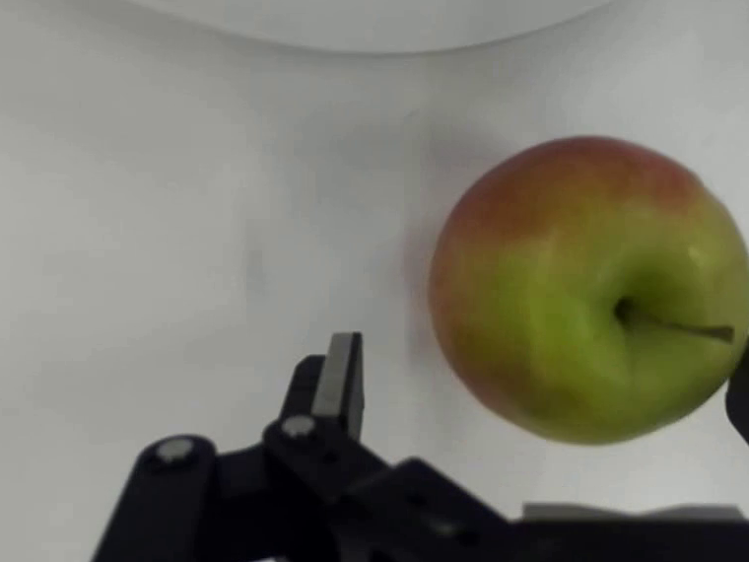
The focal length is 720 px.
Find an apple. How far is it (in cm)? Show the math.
Position in the image: (592, 270)
Edges: (442, 349), (738, 230)
Apparent size = √((738 - 442)² + (349 - 230)²) = 319 px
True size ≈ 6.7 cm
Distance = focal length × true size / apparent size = 720 × 6.7 / 319 = 15.1 cm
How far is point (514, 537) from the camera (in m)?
0.088
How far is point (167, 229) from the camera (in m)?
0.183
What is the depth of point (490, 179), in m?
0.159
